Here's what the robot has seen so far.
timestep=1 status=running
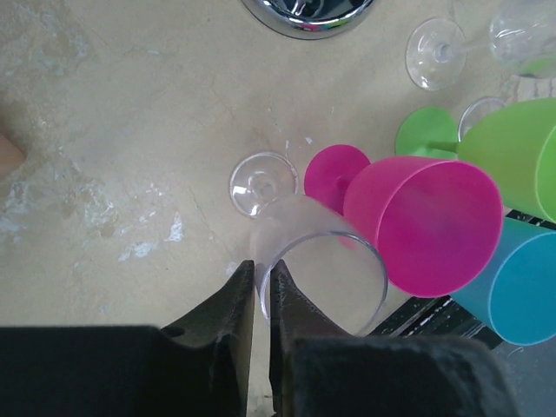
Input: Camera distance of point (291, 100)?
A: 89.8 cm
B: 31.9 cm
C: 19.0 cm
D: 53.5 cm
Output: B
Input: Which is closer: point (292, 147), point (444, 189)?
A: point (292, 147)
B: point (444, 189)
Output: B
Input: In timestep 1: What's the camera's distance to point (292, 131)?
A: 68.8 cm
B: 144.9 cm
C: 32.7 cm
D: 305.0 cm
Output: C
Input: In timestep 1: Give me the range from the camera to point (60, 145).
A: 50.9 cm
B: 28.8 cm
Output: B
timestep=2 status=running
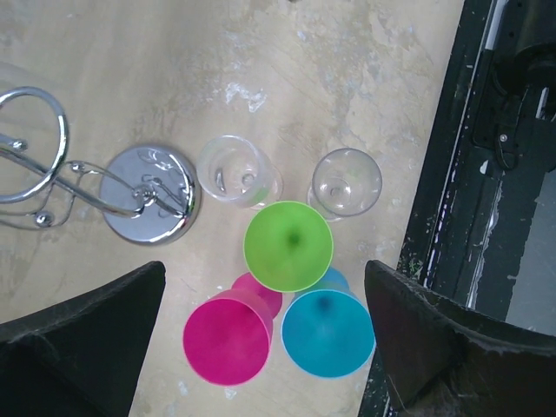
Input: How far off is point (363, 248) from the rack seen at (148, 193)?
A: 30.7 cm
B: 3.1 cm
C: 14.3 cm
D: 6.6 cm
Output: A
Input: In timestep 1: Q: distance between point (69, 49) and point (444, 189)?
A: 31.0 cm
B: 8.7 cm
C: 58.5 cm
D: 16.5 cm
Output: A
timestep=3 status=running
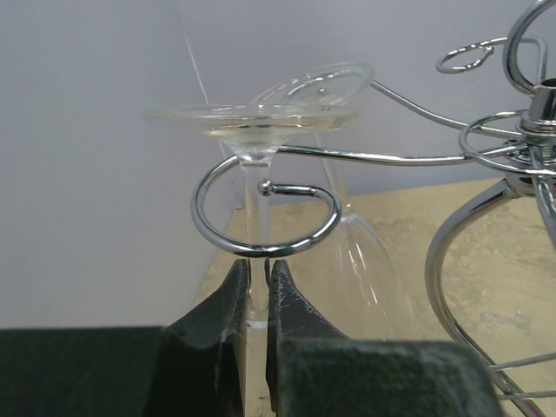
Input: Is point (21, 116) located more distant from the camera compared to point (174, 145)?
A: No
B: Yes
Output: A
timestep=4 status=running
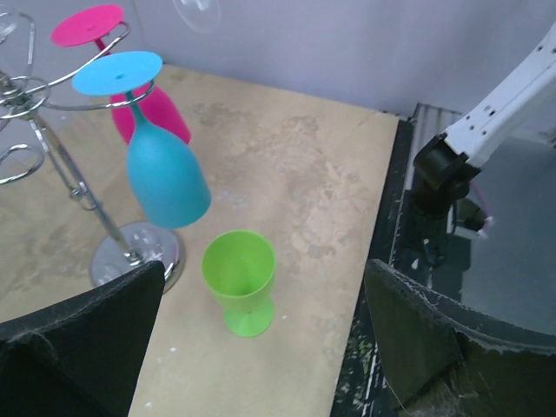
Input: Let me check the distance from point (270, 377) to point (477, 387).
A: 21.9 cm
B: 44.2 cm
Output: B
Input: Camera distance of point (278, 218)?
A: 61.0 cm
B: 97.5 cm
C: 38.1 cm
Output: A
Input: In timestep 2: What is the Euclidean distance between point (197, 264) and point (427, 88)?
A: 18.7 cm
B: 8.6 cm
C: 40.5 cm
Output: C
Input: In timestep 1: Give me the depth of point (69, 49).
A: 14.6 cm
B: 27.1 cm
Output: B
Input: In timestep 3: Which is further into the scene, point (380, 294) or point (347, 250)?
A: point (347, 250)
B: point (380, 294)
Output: A
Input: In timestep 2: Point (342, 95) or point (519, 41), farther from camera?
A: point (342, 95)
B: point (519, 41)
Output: A
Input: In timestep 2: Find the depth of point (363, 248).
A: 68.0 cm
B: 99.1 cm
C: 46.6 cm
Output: C
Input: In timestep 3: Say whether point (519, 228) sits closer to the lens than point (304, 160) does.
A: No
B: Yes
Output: B
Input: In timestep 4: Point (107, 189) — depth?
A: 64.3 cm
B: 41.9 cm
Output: A
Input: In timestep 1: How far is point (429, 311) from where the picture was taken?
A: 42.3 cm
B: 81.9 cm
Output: A
